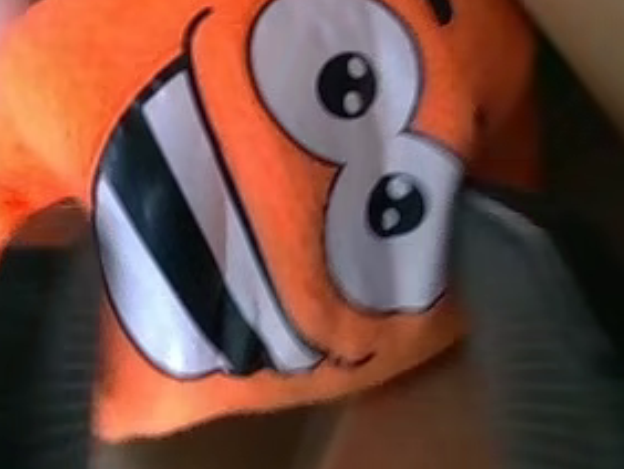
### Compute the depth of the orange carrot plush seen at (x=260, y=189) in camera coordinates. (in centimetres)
The orange carrot plush seen at (x=260, y=189) sits about 9.4 cm away.

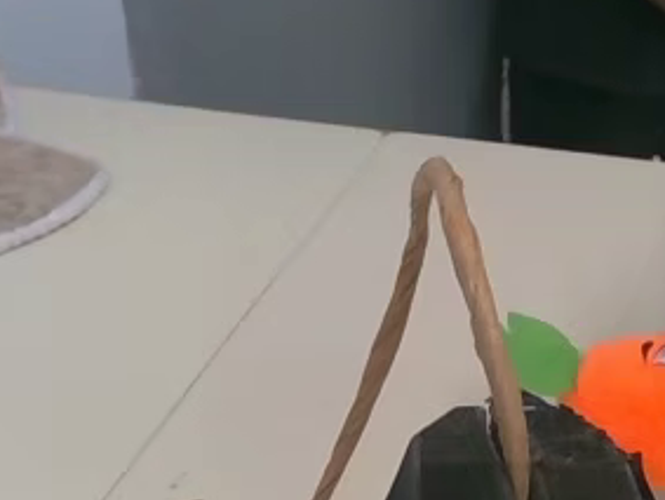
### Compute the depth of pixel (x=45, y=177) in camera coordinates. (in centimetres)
Pixel (x=45, y=177) sits about 60.2 cm away.

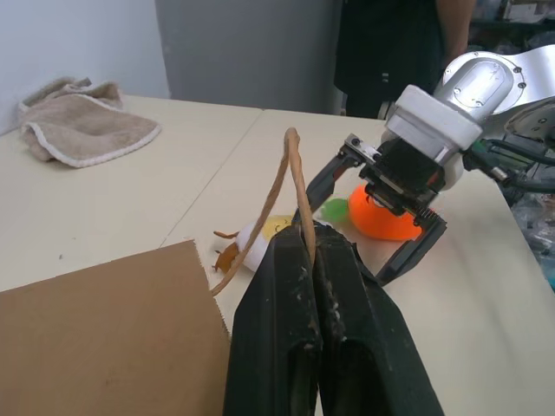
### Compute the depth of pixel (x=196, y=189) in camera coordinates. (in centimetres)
Pixel (x=196, y=189) sits about 44.6 cm away.

